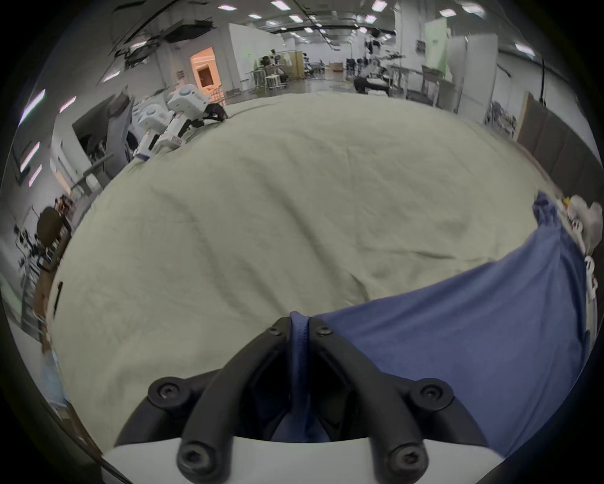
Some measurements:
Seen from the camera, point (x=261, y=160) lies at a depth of 231mm.
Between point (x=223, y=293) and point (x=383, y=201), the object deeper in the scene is point (x=383, y=201).
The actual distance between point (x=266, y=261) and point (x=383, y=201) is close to 123mm.
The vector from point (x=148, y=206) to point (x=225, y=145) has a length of 184mm.
